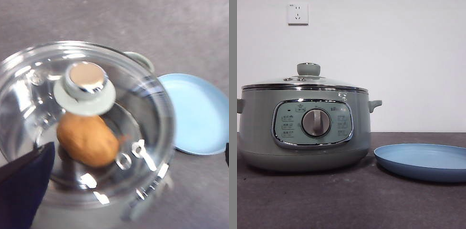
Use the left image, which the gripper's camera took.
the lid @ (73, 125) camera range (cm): 34.5
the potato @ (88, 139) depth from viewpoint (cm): 34.0
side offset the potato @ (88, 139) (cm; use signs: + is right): -7.1
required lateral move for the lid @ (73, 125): left
